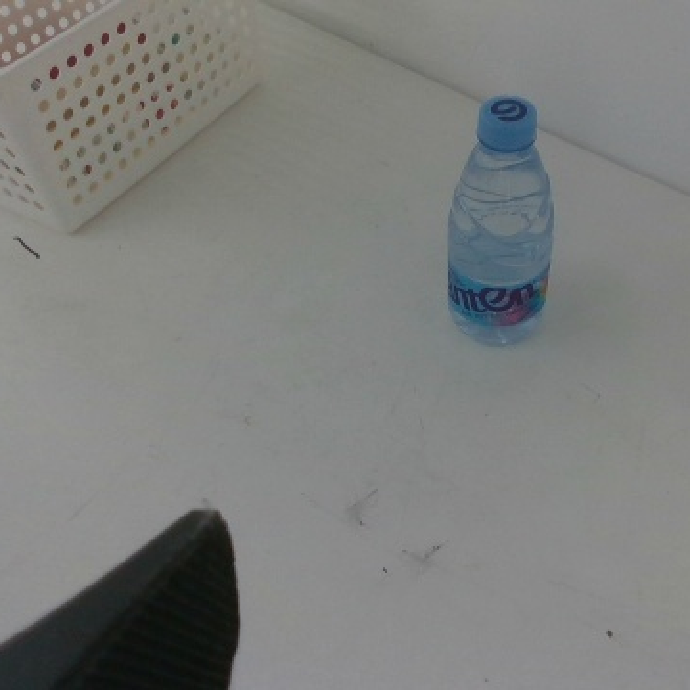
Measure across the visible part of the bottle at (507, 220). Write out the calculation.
Real size: about 6.0 cm
Endpoints: (449, 220), (552, 220)
Size in the image = 552 - 449 = 103 px
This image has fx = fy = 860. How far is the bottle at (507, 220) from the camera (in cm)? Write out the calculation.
Distance = focal length * real size / size in the image = 860 * 6.0 / 103 = 50.1 cm
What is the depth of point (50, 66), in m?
0.541
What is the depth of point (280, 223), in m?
0.644
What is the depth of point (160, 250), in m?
0.622
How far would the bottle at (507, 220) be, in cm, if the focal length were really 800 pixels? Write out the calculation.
Distance = focal length * real size / size in the image = 800 * 6.0 / 103 = 46.6 cm
